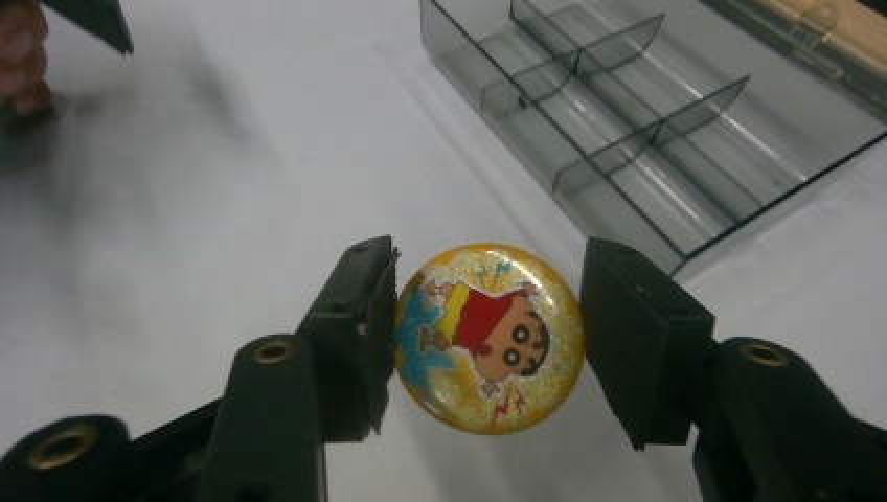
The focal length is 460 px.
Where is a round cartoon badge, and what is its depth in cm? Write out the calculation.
Position in the image: (490, 341)
Endpoints: (489, 245), (489, 434)
Apparent size = 434 - 245 = 189 px
Physical size ≈ 3.5 cm
Distance = focal length · physical size / apparent size = 460 · 3.5 / 189 = 8.5 cm
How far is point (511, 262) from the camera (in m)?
0.090
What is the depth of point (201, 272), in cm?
19.6
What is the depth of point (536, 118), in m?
0.191
